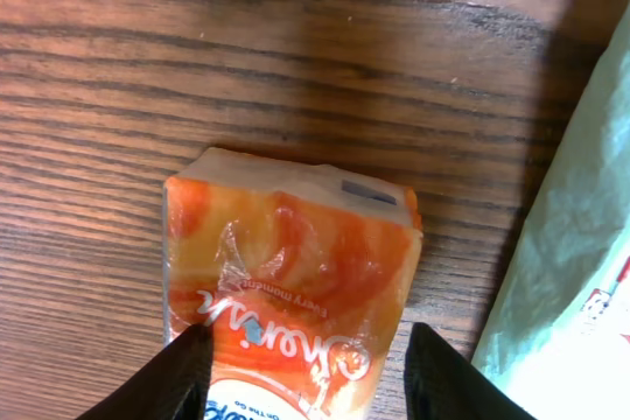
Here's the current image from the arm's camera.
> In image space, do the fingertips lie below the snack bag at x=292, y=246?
yes
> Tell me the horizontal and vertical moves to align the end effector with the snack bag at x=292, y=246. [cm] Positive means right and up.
[-0.1, 3.1]
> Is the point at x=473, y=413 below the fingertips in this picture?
yes
